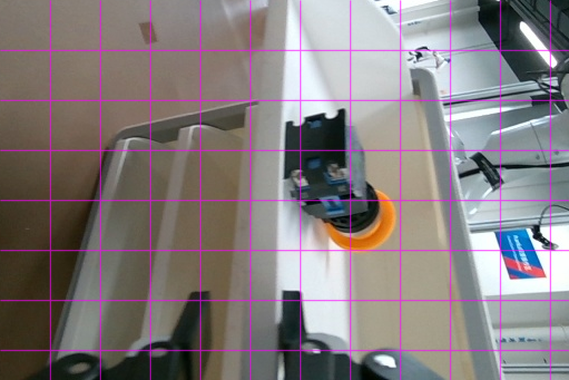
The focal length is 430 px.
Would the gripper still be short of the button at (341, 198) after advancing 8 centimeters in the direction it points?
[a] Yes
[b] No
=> [b]
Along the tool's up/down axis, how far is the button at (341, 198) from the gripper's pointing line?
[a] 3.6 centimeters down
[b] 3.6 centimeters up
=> [b]
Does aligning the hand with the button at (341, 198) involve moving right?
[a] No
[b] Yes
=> [b]
